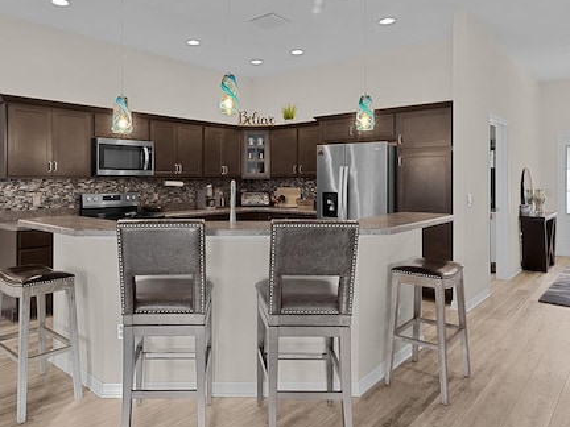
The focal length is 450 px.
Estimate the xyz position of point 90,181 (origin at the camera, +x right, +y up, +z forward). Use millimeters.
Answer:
(-2298, 379, 5040)

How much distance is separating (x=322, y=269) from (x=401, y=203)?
127 inches

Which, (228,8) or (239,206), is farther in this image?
(239,206)

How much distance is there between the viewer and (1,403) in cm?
253

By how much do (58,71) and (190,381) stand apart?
3.78m

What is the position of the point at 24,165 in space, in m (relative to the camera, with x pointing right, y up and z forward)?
(-2.59, 0.47, 4.16)

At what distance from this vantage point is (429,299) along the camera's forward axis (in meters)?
5.20

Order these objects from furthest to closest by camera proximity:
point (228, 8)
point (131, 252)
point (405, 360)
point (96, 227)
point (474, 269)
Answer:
point (474, 269) → point (228, 8) → point (405, 360) → point (96, 227) → point (131, 252)

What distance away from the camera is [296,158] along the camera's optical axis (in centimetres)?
640

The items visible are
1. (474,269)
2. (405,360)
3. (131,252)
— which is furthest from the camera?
(474,269)

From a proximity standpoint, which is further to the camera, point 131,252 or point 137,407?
point 137,407

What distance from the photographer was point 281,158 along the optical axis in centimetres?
654

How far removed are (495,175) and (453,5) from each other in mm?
2621

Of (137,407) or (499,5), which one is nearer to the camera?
(137,407)

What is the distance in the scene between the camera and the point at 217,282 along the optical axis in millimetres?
2708

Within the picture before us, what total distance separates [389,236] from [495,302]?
271cm

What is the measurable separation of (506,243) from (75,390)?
18.1 ft

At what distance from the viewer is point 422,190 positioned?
5.08m

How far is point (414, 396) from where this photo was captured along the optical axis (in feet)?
9.58

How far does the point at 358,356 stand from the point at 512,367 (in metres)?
1.28

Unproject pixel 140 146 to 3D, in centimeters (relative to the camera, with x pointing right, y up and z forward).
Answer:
(-174, 80, 518)

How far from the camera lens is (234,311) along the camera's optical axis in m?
2.74

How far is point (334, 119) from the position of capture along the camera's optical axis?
5755 mm
